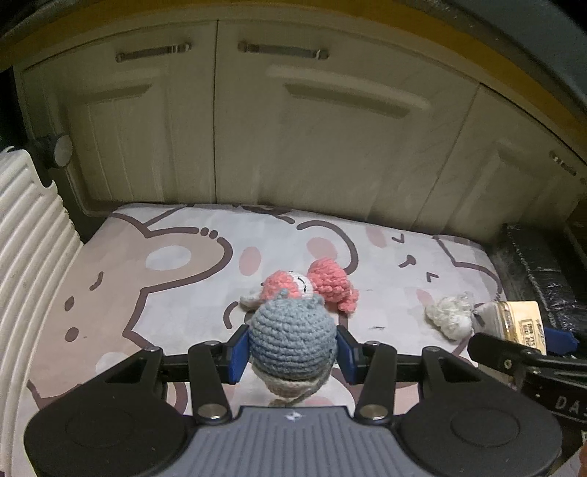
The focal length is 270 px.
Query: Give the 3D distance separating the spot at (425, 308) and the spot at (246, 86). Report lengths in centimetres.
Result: 38.5
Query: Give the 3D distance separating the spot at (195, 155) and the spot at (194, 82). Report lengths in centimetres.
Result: 11.4
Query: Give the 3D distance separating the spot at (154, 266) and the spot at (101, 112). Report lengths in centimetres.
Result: 25.5
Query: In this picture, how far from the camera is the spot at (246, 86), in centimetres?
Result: 28.6
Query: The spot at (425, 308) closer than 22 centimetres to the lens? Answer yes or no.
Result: no
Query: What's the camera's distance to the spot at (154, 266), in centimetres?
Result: 33.9
